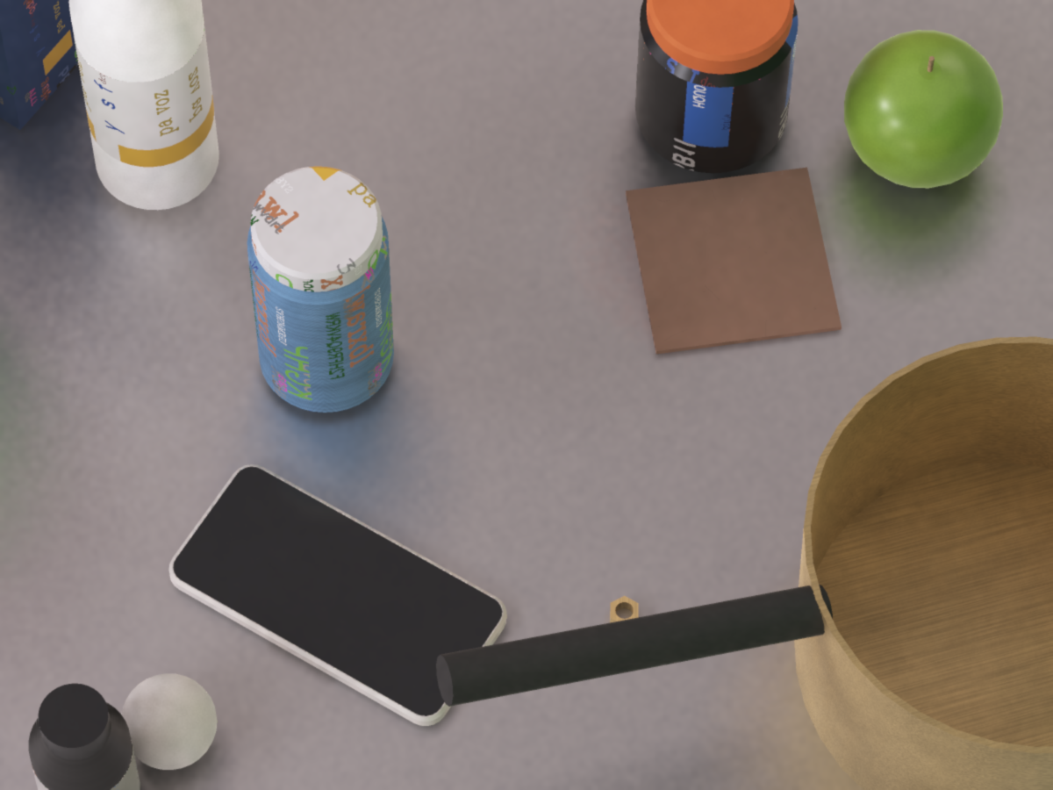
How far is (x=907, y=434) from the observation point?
1.888m

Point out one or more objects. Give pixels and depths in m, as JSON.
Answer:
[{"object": "jar", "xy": [321, 289], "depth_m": 1.846}, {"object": "tile", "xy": [732, 261], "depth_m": 1.987}]

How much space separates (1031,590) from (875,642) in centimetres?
7.7

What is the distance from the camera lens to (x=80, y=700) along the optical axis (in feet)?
5.826

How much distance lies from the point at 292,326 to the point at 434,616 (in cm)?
14.8

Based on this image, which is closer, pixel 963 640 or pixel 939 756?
pixel 939 756

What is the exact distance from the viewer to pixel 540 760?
186.9cm

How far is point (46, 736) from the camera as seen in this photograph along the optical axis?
1768 millimetres

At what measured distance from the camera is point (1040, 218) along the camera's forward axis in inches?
78.83

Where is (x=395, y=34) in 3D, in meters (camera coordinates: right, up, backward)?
(-0.065, 0.178, -2.049)

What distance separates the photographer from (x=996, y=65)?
6.702ft

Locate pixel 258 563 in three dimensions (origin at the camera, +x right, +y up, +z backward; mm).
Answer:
(-123, -77, -1905)

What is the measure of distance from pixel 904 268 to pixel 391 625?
309 millimetres

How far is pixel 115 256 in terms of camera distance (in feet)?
6.528

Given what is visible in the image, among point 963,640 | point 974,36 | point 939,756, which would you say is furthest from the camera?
point 974,36

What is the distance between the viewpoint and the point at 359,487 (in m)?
1.932

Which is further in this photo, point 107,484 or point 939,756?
point 107,484

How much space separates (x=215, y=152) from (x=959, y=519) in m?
0.399
